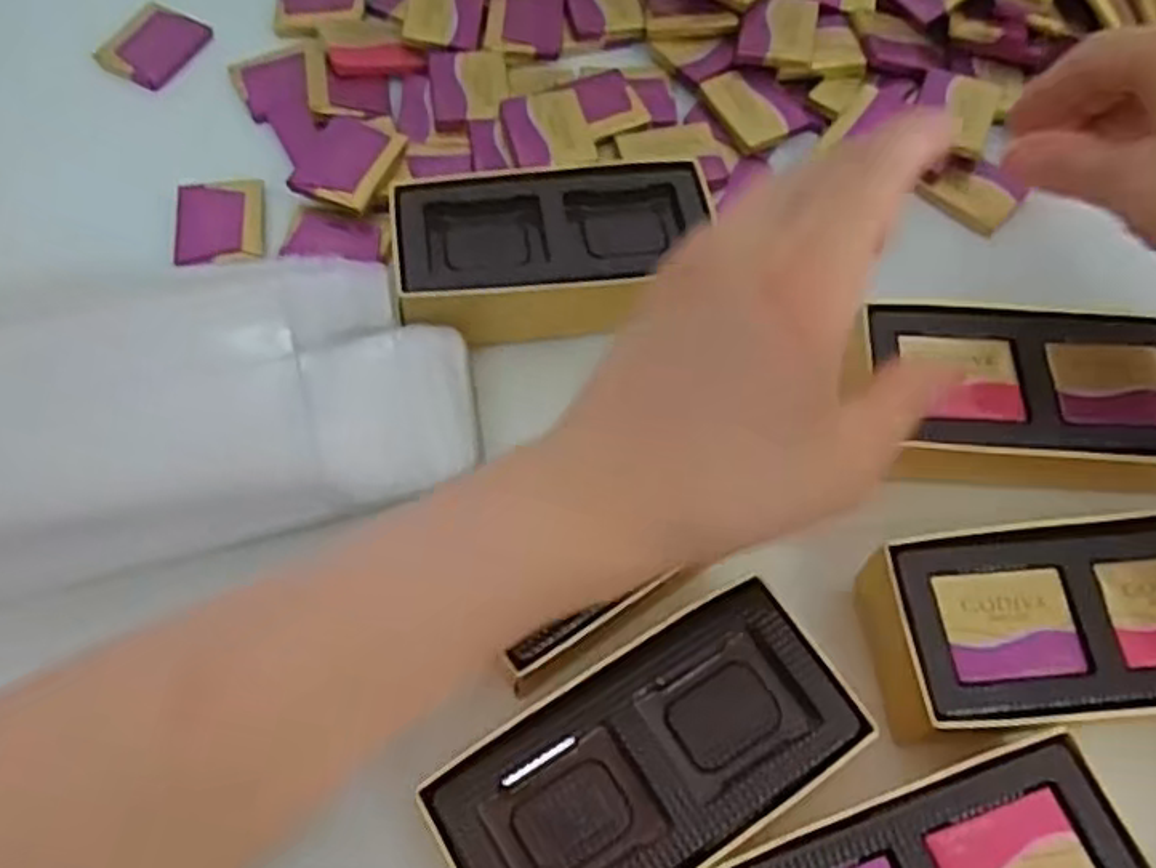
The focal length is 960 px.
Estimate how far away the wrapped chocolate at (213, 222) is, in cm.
36.4
